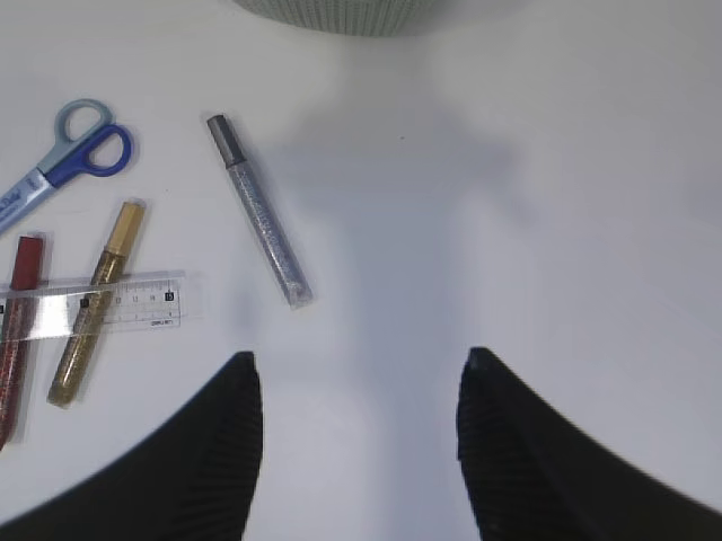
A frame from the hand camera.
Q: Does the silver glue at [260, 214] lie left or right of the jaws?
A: Should be left.
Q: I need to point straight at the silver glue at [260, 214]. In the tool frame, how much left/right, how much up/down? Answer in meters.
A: Shift 0.057 m left and 0.049 m down.
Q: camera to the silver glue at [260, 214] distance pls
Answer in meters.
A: Depth: 0.343 m.
